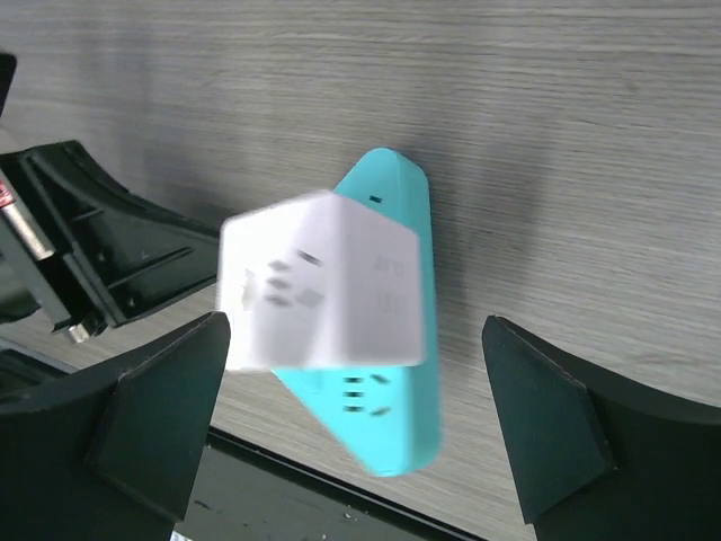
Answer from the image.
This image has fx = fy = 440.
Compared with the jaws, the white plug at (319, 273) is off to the left.
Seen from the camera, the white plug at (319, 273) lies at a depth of 0.146 m.
